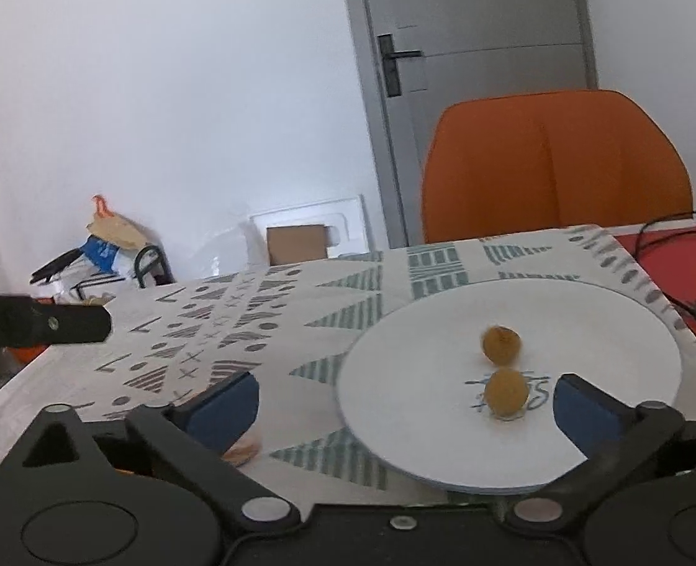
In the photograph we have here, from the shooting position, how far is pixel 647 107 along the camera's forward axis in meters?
1.093

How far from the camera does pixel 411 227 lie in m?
1.765

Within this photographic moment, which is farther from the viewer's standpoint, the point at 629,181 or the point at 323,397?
the point at 629,181

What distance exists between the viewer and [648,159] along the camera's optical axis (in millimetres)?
636

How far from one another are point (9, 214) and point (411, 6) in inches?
89.23

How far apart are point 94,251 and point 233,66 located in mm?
954

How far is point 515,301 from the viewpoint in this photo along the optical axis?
1.064ft

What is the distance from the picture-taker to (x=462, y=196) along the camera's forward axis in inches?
28.08

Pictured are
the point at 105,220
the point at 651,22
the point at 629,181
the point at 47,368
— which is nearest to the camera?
the point at 47,368

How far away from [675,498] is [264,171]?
1824mm

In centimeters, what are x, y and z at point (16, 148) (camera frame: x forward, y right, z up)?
(187.9, -175.3, 66.2)

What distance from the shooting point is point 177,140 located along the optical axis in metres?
1.768

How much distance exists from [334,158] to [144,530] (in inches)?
68.24

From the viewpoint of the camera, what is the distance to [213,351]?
15.79 inches

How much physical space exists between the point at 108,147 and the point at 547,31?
1.876 metres

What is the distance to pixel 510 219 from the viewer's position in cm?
72.7

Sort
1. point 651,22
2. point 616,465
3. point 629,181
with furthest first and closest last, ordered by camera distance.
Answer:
point 651,22 > point 629,181 > point 616,465

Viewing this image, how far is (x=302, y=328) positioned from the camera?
1.368ft

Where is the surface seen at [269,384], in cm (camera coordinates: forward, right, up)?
(34.4, -6.1, -7.7)

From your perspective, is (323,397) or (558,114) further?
(558,114)

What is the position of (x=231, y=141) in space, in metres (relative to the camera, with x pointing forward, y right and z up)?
(1.740, -0.472, 0.552)

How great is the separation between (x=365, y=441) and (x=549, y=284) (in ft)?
0.617

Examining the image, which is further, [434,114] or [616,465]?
[434,114]
